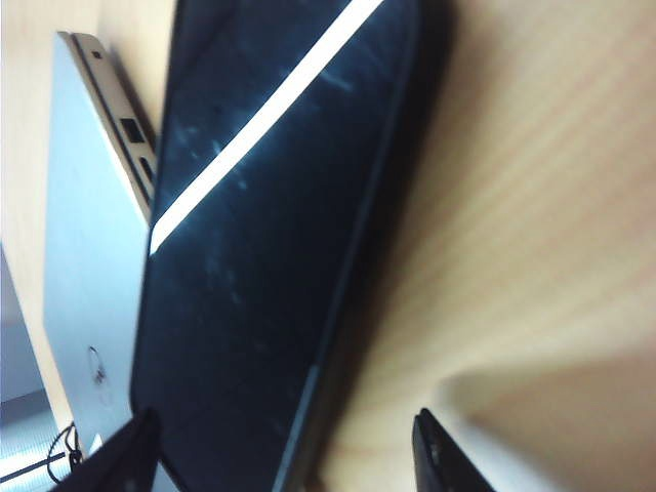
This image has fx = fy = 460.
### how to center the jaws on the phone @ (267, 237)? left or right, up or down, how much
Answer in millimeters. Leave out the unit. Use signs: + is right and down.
[-8, -24]

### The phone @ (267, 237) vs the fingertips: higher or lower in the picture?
higher

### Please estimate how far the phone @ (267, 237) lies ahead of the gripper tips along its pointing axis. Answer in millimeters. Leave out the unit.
36

